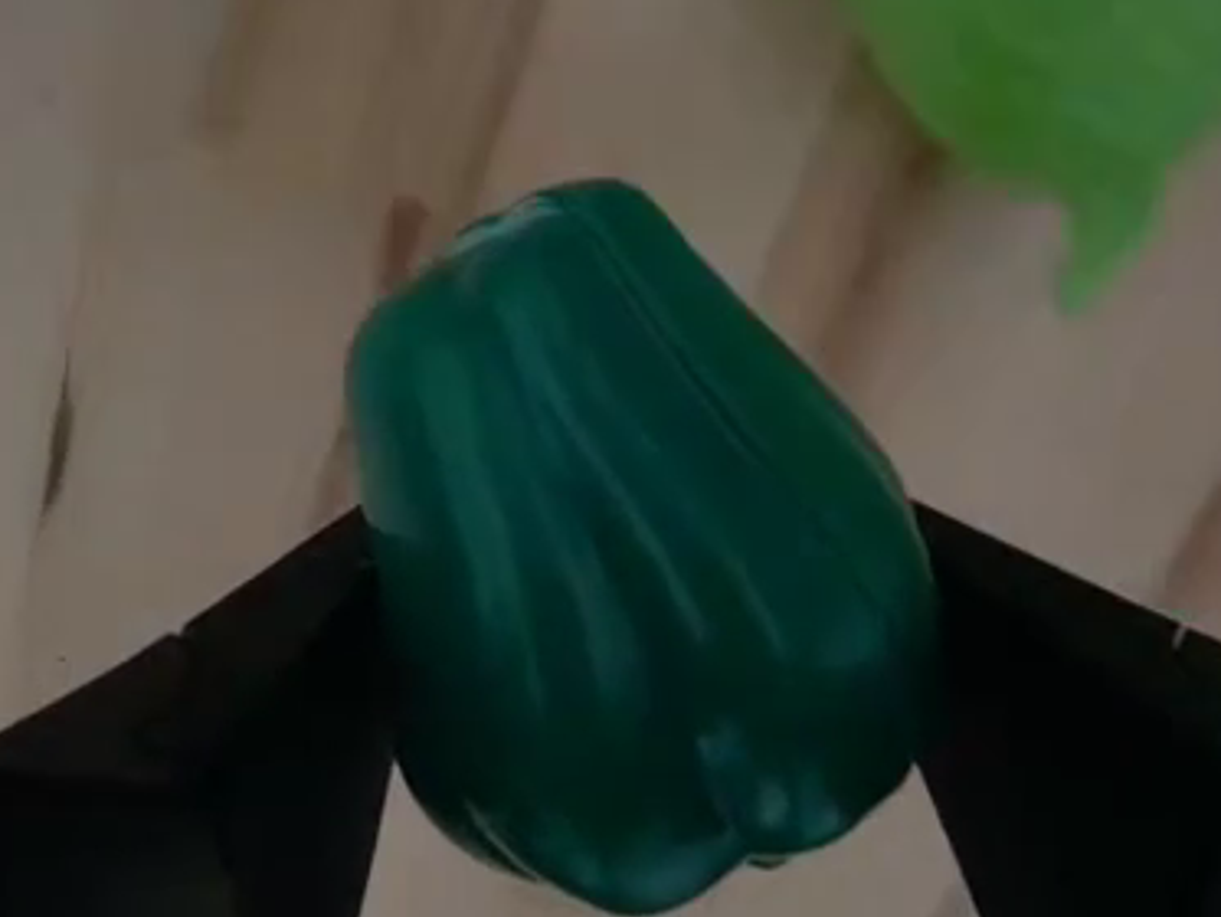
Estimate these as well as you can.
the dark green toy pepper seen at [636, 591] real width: 3.8 centimeters.
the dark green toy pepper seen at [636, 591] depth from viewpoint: 7.0 centimeters.
